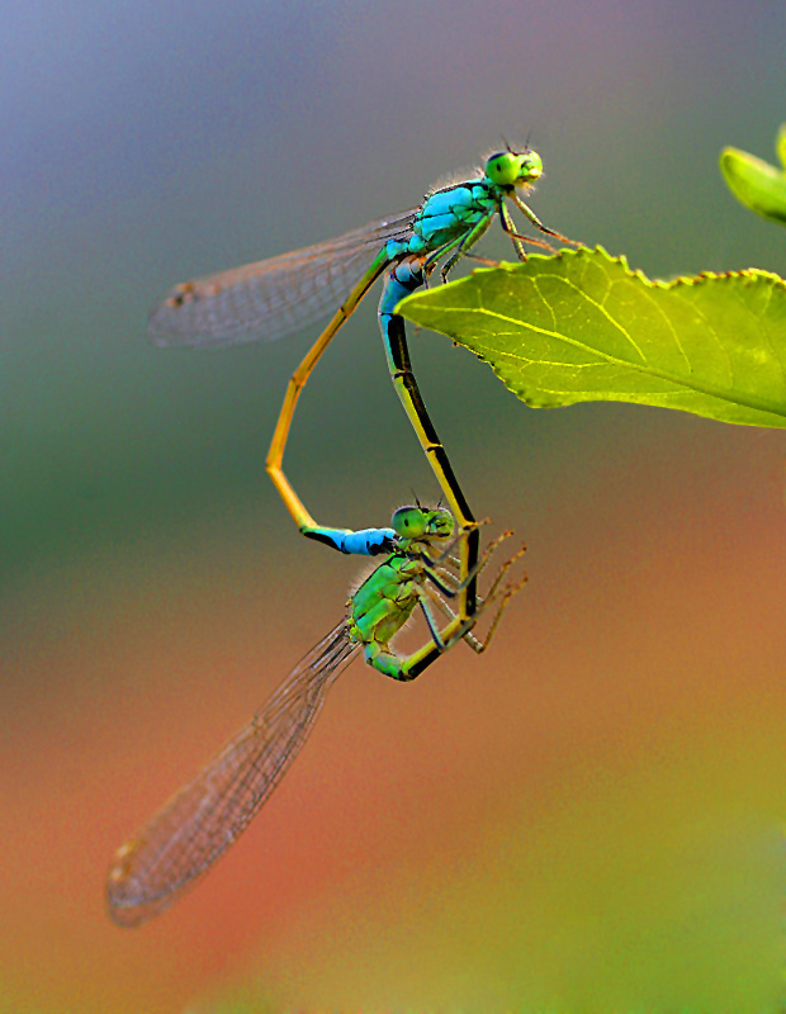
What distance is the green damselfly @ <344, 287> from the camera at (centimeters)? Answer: Approximately 6.5 centimetres.
